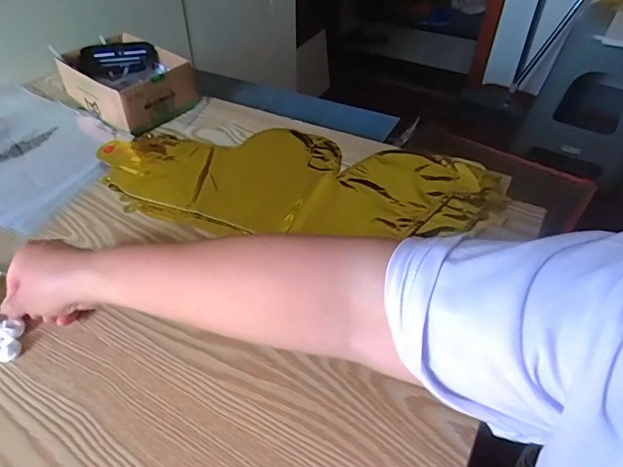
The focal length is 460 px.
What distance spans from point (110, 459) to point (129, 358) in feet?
0.271

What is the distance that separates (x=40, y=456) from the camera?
0.324 metres

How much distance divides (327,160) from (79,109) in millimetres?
411

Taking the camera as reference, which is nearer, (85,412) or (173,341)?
(85,412)

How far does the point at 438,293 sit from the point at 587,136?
80.68 inches

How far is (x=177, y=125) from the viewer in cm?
66.0

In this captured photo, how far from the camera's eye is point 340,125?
72.2 cm

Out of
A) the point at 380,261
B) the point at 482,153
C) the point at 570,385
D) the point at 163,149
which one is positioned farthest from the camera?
the point at 482,153

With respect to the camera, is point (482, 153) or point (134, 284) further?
point (482, 153)

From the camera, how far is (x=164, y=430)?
1.122 ft

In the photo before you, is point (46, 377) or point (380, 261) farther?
point (46, 377)

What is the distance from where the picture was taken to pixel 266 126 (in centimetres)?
65.5

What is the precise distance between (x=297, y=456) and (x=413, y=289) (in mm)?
165

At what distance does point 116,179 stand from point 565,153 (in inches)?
76.74

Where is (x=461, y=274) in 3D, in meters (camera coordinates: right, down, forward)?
(0.075, 0.021, 0.245)

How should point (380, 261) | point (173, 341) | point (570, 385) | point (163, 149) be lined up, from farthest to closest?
point (163, 149), point (173, 341), point (380, 261), point (570, 385)

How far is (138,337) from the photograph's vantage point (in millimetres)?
398

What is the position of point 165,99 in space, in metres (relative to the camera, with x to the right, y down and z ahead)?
(-0.206, -0.188, 0.624)

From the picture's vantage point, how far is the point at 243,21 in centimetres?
164.1

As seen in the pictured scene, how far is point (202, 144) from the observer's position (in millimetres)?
608

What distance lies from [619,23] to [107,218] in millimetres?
2001

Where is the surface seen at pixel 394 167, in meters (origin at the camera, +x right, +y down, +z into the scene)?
(0.098, -0.080, 0.567)

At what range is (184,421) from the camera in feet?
1.141
